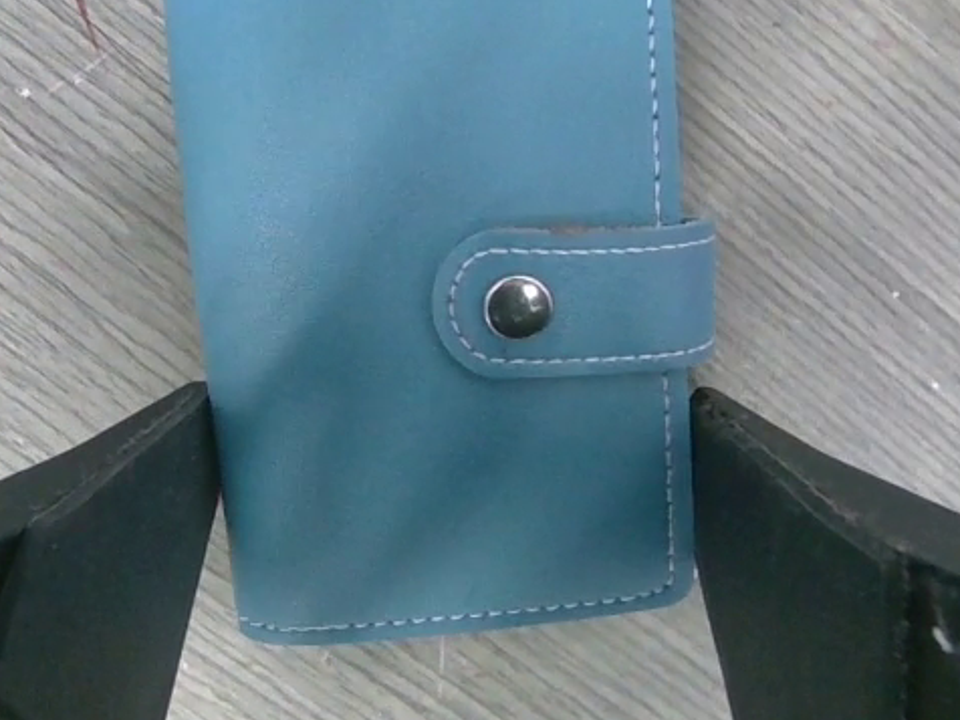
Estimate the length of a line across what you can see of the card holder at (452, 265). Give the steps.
True size ≈ 7.3 cm
Edges: (195, 306), (714, 248)
Size in pixels = √((714 − 195)² + (306 − 248)²) = 522 px
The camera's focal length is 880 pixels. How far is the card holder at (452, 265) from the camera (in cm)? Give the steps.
Distance from the camera = focal length × true size ÷ size in pixels = 880 × 7.3 ÷ 522 = 12.3 cm
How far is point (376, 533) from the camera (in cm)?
12.6
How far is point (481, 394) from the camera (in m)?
0.124
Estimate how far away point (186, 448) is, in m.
0.126
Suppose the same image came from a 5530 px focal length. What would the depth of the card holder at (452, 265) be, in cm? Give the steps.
Distance from the camera = focal length × true size ÷ size in pixels = 5530 × 7.3 ÷ 522 = 77.3 cm
